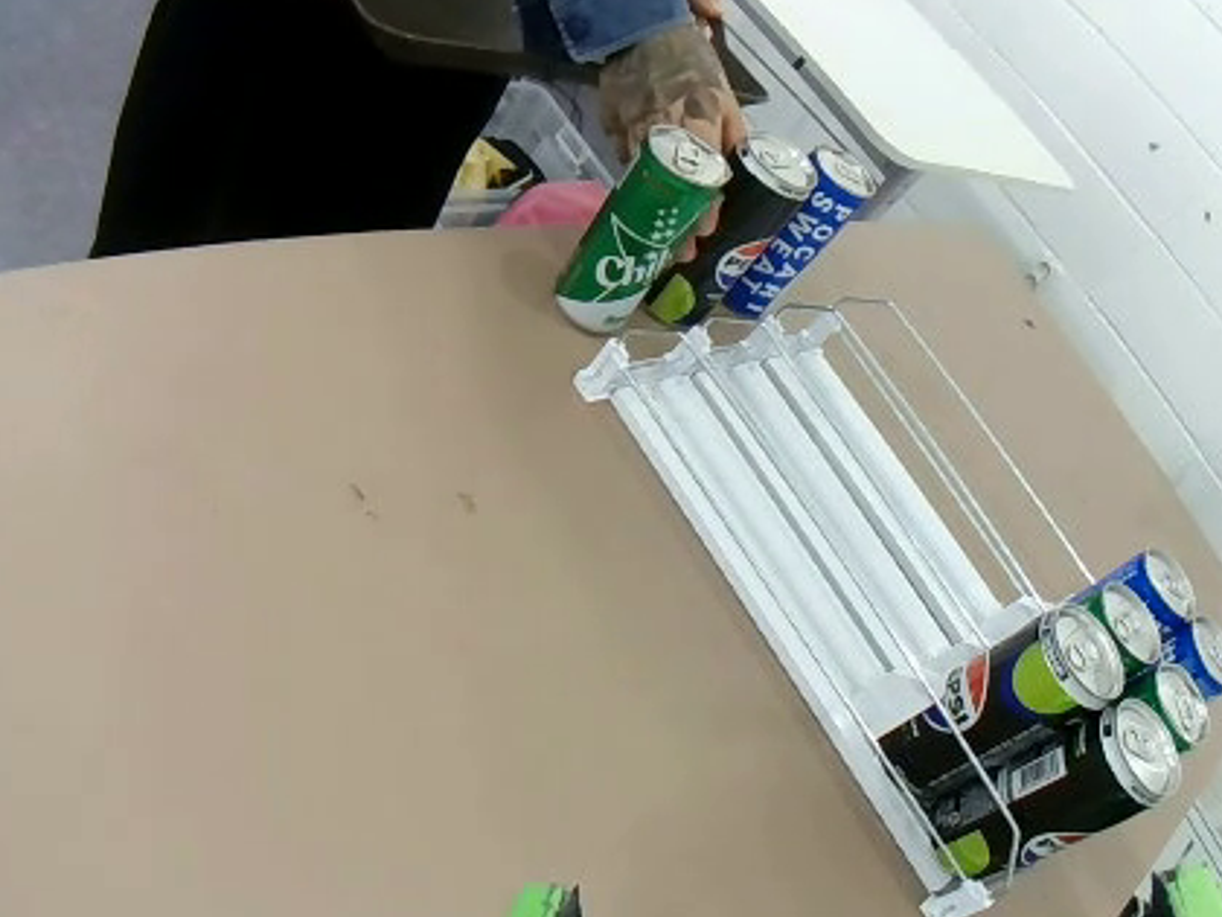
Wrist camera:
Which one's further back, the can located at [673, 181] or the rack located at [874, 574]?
the rack
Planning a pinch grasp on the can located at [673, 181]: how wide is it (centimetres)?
4.7 centimetres
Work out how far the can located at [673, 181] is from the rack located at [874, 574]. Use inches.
10.7 inches
